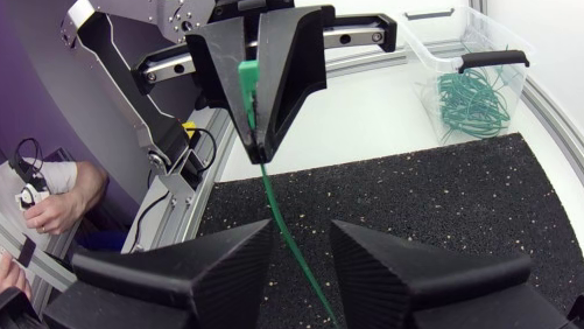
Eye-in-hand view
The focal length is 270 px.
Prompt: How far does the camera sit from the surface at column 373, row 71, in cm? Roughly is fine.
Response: 65

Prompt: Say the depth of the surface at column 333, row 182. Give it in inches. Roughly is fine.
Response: 16

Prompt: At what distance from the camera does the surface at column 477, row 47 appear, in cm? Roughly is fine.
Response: 42

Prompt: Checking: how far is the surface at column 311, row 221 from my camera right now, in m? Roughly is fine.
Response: 0.38

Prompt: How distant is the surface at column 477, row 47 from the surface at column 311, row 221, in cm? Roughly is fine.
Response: 49

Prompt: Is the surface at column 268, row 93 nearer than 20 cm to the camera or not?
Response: yes

